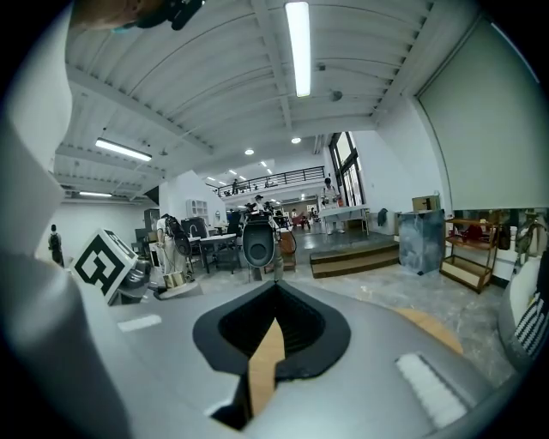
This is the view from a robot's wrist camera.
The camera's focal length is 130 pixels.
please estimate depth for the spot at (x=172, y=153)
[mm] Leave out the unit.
2395
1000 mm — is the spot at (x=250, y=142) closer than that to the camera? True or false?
False
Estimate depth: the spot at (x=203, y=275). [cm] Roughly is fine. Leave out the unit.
235
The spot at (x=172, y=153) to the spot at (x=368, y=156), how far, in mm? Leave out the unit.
4661
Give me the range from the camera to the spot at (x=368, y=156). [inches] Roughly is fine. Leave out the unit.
101
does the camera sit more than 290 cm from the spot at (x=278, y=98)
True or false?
False
